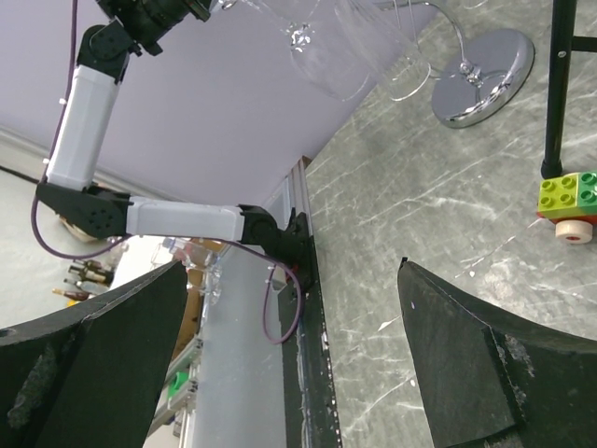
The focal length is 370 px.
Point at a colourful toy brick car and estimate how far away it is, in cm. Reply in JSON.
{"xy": [566, 196], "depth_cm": 31.3}
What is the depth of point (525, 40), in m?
0.47
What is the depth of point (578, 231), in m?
0.32
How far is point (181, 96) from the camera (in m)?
0.81
